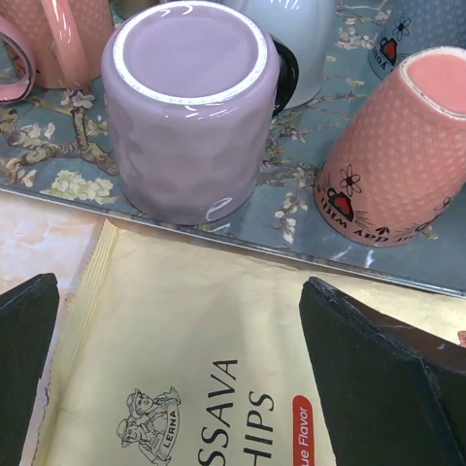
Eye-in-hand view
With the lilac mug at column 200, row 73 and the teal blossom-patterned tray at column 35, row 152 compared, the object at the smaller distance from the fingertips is the lilac mug.
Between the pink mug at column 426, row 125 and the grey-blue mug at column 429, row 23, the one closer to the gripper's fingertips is the pink mug.
